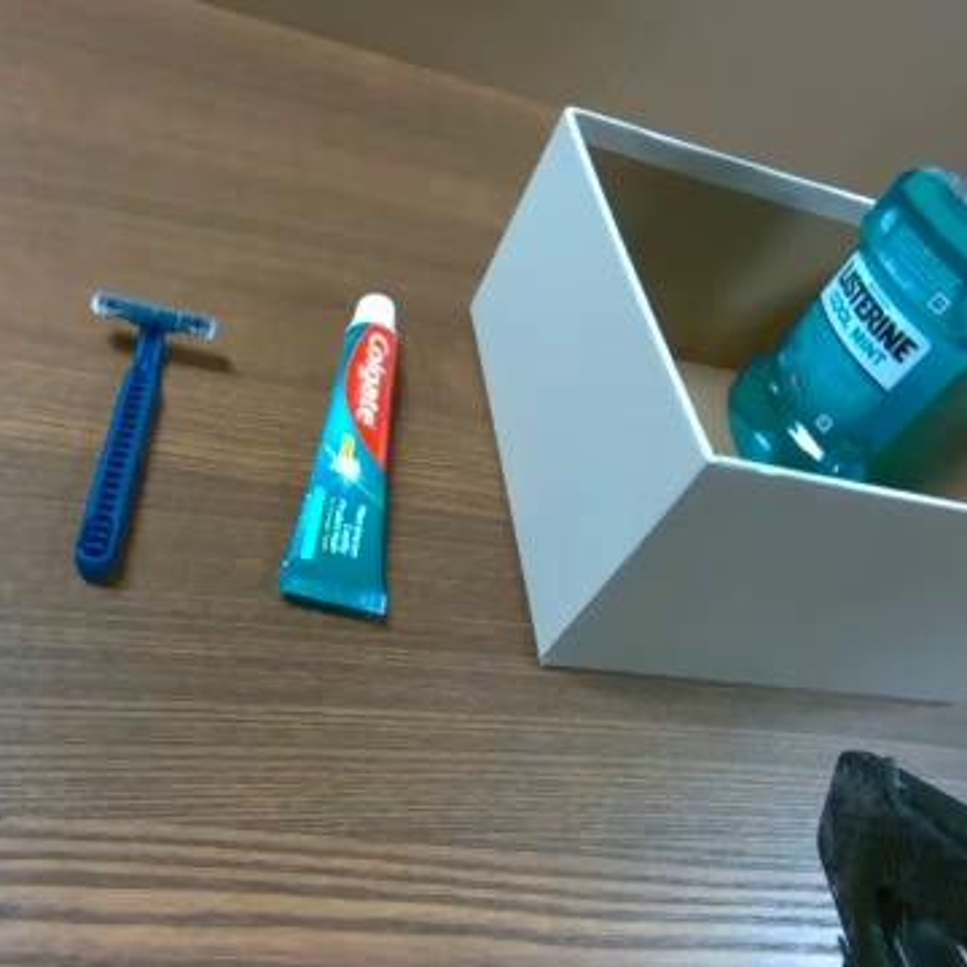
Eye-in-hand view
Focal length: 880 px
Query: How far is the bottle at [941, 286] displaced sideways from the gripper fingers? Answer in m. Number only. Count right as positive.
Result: 0.188
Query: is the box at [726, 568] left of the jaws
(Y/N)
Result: N
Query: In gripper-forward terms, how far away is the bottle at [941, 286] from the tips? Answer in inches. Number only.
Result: 9.3
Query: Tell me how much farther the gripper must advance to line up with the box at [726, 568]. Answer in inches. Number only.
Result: 5.6
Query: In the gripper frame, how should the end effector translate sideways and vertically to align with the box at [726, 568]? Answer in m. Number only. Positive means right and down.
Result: [0.091, 0.059]
